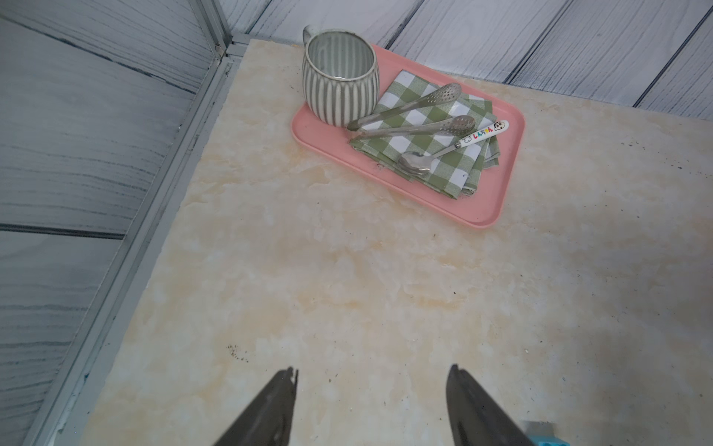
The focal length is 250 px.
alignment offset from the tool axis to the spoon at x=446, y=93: 12.2 cm right and 9.5 cm up
